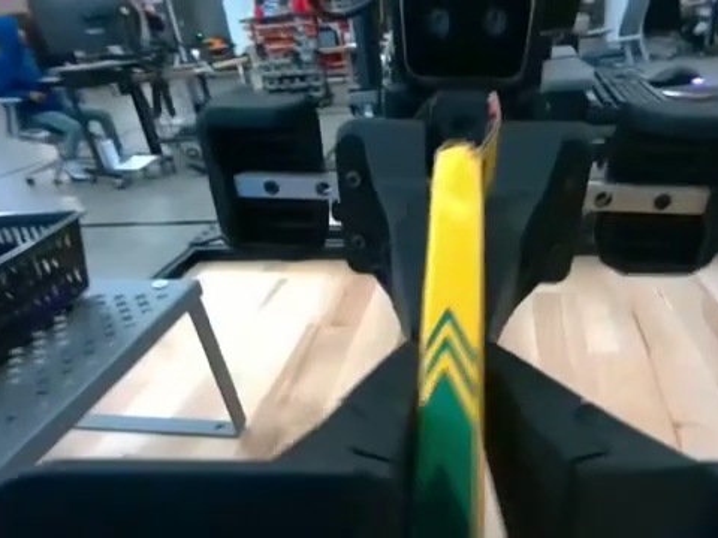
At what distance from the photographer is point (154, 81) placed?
14.777 feet

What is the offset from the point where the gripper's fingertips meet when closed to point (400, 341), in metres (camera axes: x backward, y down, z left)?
(-0.363, 0.051, -0.020)

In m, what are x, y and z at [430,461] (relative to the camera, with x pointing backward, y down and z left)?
(-0.071, 0.029, -0.011)

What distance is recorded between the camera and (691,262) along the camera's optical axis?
163 millimetres

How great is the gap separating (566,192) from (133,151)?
16.745ft

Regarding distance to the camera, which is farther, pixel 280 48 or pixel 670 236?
pixel 280 48

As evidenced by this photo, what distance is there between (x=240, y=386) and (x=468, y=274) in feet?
1.309

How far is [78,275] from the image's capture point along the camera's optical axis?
0.325 meters

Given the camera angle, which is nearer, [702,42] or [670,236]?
[670,236]

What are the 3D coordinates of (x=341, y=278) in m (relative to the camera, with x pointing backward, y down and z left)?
(-0.597, 0.012, 0.019)

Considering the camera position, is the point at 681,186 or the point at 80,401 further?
the point at 80,401

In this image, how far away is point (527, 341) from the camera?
436 mm

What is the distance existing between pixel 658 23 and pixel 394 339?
526.0cm

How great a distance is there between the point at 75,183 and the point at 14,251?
4.909 meters

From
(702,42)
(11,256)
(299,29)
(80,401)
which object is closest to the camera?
(80,401)

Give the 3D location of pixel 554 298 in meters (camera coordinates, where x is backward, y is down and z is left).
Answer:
(-0.491, 0.031, -0.205)

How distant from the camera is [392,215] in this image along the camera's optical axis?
0.446 ft

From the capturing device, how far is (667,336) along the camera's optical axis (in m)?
0.407

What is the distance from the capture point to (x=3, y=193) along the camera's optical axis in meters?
4.405

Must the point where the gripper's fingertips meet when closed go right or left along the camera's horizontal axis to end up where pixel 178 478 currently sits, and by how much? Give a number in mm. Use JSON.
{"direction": "left", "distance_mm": 34}

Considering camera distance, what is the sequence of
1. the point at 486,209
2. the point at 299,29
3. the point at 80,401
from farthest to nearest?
1. the point at 299,29
2. the point at 80,401
3. the point at 486,209

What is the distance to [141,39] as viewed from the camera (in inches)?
168.29

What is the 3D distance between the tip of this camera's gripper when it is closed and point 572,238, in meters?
0.075

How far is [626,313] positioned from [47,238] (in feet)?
1.540

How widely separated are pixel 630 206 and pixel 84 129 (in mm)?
4767

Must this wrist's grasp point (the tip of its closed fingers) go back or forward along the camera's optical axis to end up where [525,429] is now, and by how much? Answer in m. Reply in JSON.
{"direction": "back", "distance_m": 0.036}

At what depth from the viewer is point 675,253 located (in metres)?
0.165
